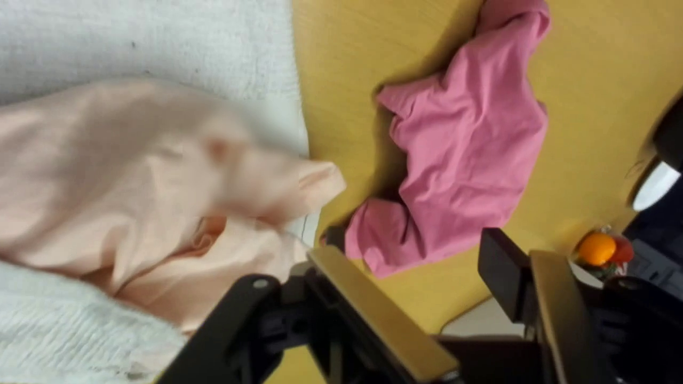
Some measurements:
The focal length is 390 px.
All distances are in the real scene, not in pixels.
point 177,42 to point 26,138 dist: 0.090 m
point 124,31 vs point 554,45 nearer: Point 124,31
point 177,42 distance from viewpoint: 0.223 m
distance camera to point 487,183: 0.404 m
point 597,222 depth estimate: 0.960 m
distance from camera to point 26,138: 0.181 m
